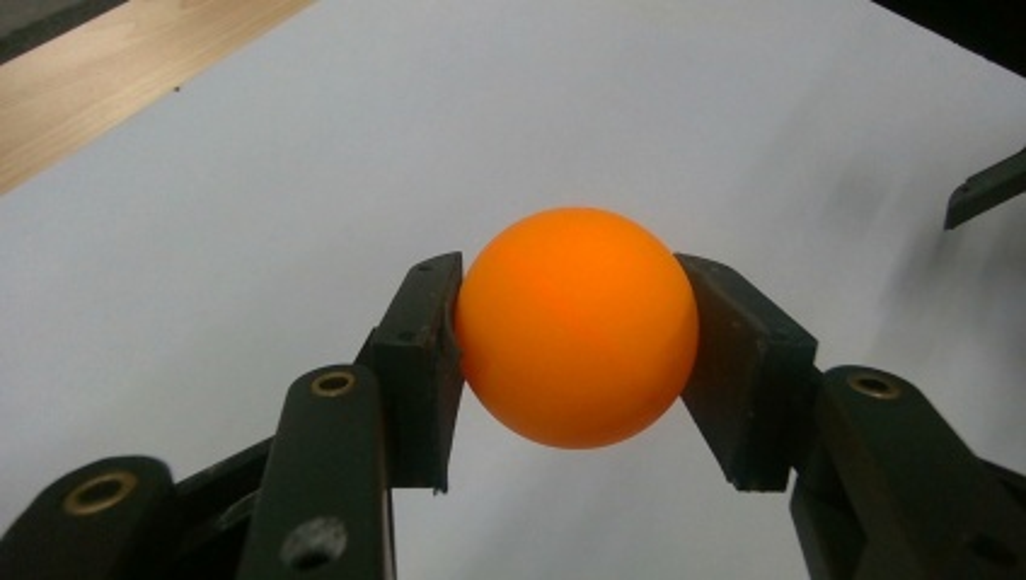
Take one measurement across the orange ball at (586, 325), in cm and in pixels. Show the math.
Physical size ≈ 3.9 cm
Opposite edges: (464, 349), (694, 305)
Size in the image = √((694 - 464)² + (349 - 305)²) = 234 px
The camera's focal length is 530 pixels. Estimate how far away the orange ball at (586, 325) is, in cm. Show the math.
Depth = focal length · physical size / size in the image = 530 · 3.9 / 234 = 8.8 cm
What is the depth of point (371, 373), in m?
0.074
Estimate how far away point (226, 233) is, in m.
0.251
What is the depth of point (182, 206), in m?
0.254
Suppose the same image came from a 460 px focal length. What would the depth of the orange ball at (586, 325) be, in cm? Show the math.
Depth = focal length · physical size / size in the image = 460 · 3.9 / 234 = 7.7 cm
